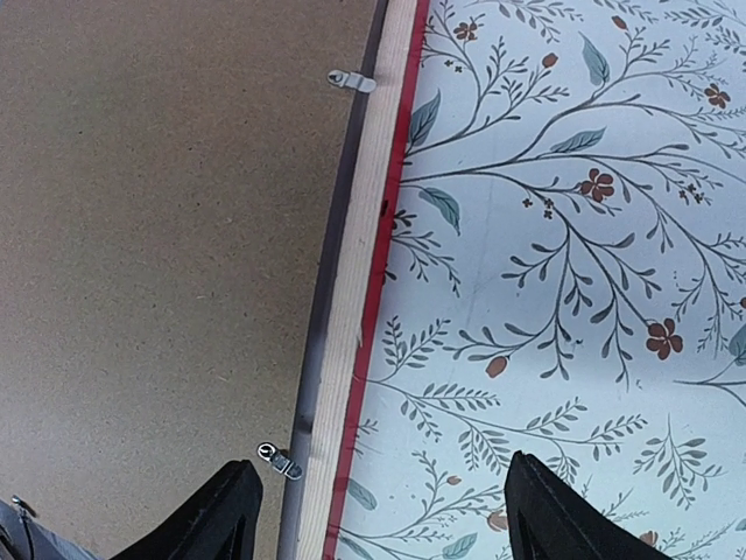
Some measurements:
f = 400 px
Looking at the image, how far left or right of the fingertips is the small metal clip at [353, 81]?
left 1.1 cm
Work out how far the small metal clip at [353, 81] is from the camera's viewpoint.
17.9 cm
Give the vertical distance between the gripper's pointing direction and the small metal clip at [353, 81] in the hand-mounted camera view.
up 9.8 cm
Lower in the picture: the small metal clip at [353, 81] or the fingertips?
the fingertips
